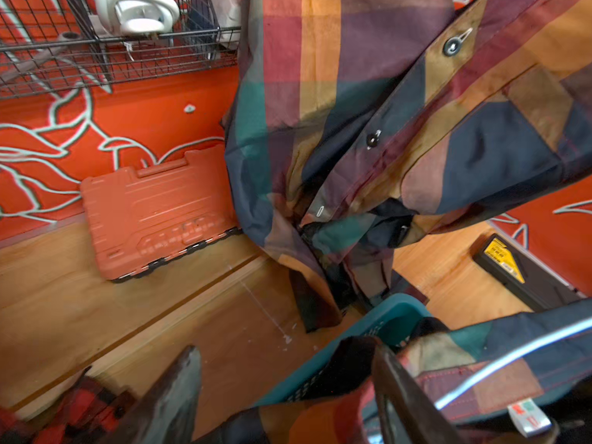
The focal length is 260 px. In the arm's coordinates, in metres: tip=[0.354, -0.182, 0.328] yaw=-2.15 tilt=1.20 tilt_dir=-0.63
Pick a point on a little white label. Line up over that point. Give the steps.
Little white label: at (531, 423)
Spot straight below the gripper: (257, 429)
Error right in the image ≈ 0.155 m
Error up in the image ≈ -0.011 m (measured in the arm's xy plane; from this camera angle, the point appears above the landing spot)
Image right, in the arm's axes = (cos(yaw), sin(yaw)) = (cos(-2.15), sin(-2.15)) = (-0.547, -0.837)
Image up, in the arm's axes = (-sin(yaw), cos(yaw)) = (0.837, -0.547)
Move = error right × image right + error up × image up = 0.155 × (-0.547, -0.837) + (-0.011) × (0.837, -0.547) = (-0.094, -0.124) m
New position = tip + move = (0.354, -0.182) + (-0.094, -0.124) = (0.260, -0.306) m
Length of the move = √((-0.094)² + (-0.124)²) = 0.156 m
Lined up before the move (within 0.02 m)? 0.156 ≥ 0.02, so no
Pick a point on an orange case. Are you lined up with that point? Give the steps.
Orange case: at (160, 210)
Spot straight below the gripper: (257, 429)
Error right in the image ≈ -0.187 m
Error up in the image ≈ 0.266 m
Image right, in the arm's axes = (cos(yaw), sin(yaw)) = (cos(-2.15), sin(-2.15)) = (-0.547, -0.837)
Image up, in the arm's axes = (-sin(yaw), cos(yaw)) = (0.837, -0.547)
Move = error right × image right + error up × image up = -0.187 × (-0.547, -0.837) + 0.266 × (0.837, -0.547) = (0.325, 0.011) m
New position = tip + move = (0.354, -0.182) + (0.325, 0.011) = (0.679, -0.171) m
Length of the move = √(0.325² + 0.011²) = 0.325 m
Lined up (within 0.02 m)? 0.325 ≥ 0.02, so no
